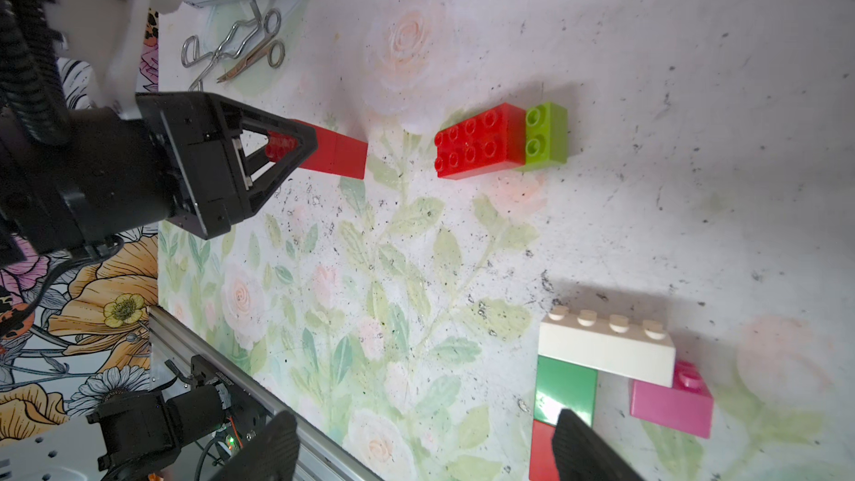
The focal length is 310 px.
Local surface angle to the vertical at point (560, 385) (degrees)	89 deg
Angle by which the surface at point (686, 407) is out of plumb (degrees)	89 deg
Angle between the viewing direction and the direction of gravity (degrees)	32 deg
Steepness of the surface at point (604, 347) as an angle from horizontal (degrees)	1 deg
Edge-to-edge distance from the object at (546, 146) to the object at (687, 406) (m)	0.116 m
